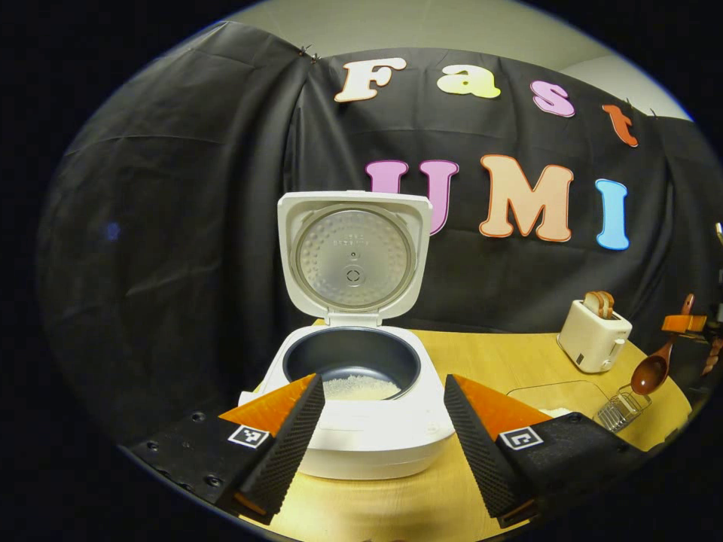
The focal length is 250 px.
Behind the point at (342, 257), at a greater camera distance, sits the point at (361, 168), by 347 mm.
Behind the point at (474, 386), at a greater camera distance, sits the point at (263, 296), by 597 mm.
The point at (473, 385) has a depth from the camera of 113 mm.
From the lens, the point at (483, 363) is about 475 mm away.
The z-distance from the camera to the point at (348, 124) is 687 mm.
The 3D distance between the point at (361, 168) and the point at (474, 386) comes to 755 mm.
